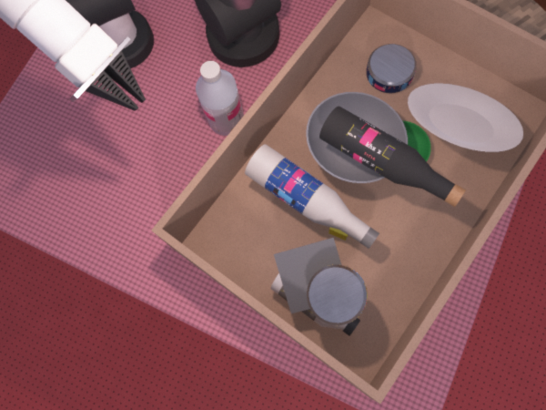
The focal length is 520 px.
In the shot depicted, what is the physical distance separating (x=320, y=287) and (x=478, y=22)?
510mm

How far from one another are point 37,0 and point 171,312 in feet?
1.637

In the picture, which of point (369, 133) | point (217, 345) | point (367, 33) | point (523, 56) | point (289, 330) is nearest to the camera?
point (289, 330)

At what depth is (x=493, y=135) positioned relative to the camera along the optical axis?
33.96 inches

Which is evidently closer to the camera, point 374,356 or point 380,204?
point 374,356

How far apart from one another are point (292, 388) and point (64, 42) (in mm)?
1348

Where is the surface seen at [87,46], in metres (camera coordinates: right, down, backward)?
(-0.221, -0.190, -0.620)

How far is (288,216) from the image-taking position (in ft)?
2.909

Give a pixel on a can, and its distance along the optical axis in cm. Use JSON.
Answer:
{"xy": [390, 68], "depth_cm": 91.6}

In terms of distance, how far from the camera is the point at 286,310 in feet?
2.762

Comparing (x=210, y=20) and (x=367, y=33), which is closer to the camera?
(x=210, y=20)

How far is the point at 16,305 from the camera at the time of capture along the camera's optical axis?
1.795 metres

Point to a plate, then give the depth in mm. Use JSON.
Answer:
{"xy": [465, 117], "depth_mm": 889}

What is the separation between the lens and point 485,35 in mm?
875

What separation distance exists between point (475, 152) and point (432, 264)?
213 mm

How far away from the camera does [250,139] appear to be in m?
0.873

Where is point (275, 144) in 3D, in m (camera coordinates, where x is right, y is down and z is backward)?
(0.004, -0.108, -0.926)

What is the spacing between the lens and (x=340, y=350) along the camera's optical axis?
32.24 inches

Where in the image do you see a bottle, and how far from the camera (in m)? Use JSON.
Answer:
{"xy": [385, 155], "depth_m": 0.779}

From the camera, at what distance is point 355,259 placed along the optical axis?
0.859 m
